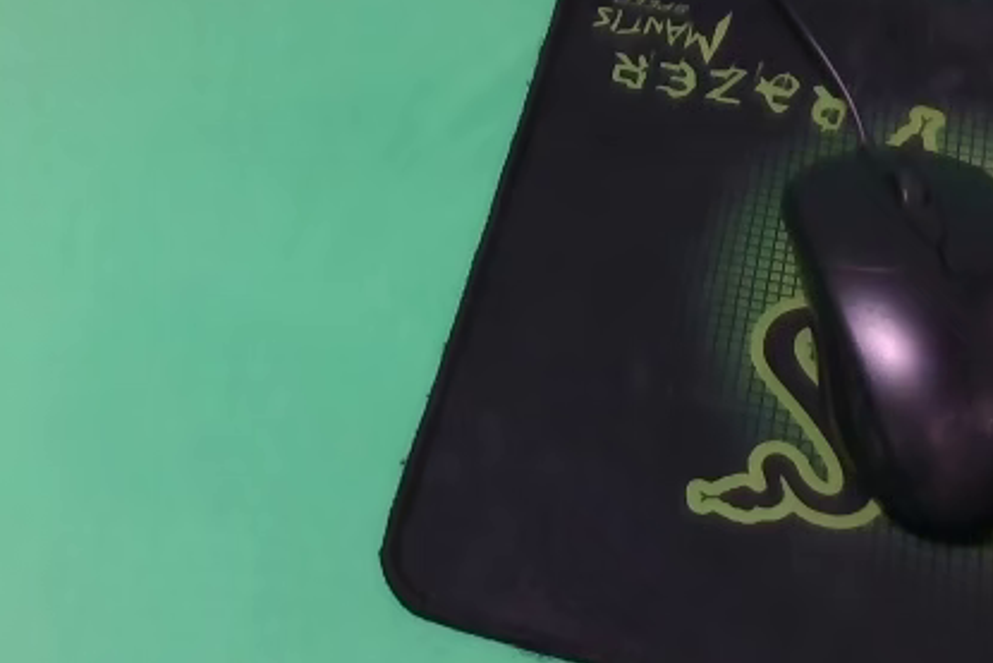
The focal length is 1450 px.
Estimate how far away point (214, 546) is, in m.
0.38
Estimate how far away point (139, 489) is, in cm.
38.4
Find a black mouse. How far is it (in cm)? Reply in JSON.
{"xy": [915, 250], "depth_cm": 37.4}
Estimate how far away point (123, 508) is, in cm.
38.1
